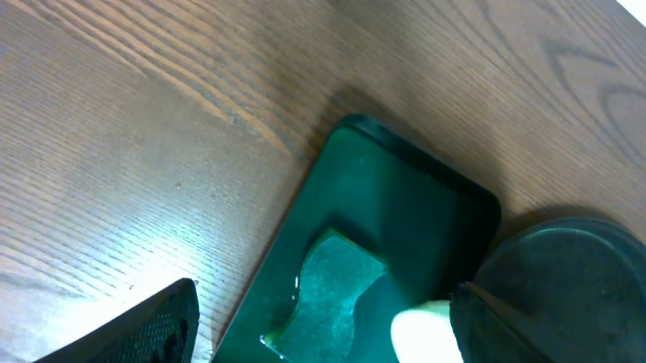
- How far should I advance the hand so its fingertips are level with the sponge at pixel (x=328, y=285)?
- about 14.5 cm
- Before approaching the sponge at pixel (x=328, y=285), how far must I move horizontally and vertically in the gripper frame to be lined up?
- right by 0.3 cm, down by 13.5 cm
